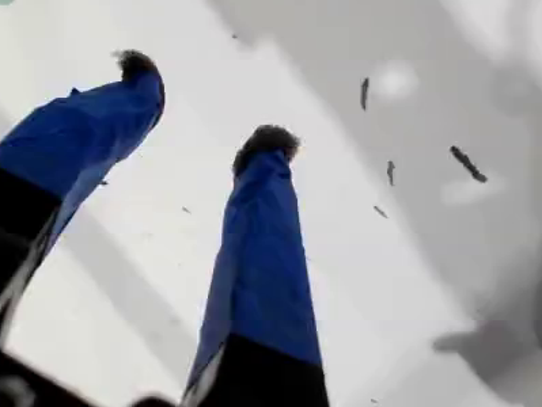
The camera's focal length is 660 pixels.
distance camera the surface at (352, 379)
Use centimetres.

28.0 cm

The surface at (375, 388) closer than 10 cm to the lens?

No

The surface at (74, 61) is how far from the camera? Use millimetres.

252 mm

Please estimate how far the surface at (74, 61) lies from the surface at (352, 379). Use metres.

0.170 m

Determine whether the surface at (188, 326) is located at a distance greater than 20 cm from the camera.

Yes

